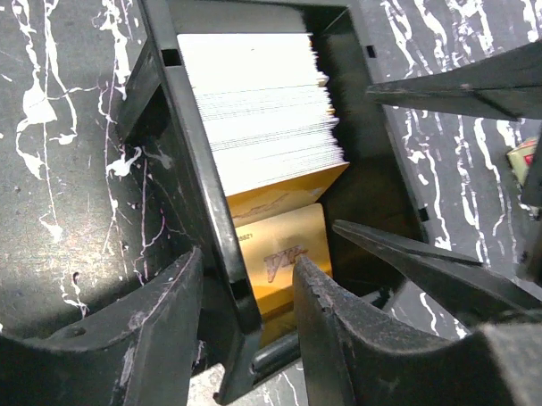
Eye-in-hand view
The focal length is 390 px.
If you stood where the camera is, facing the same way, which way, right or left, would you turn your head to look straight at the black tray located at 370,198? Right
If the black tray located at 370,198 gets towed away from the middle of the image, which side goes last, right or left? Left
